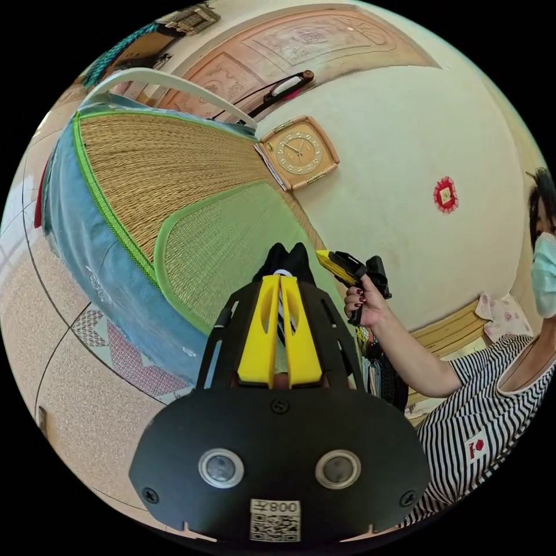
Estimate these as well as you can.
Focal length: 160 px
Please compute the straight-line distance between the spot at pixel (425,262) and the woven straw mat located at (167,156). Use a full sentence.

Going straight from the spot at pixel (425,262) to the woven straw mat located at (167,156) covers 68.9 in.

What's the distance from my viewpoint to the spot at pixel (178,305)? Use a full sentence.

Seen from the camera, the spot at pixel (178,305) lies at a depth of 6.8 in.

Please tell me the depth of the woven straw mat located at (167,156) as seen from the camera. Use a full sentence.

The depth at the woven straw mat located at (167,156) is 8.4 in.

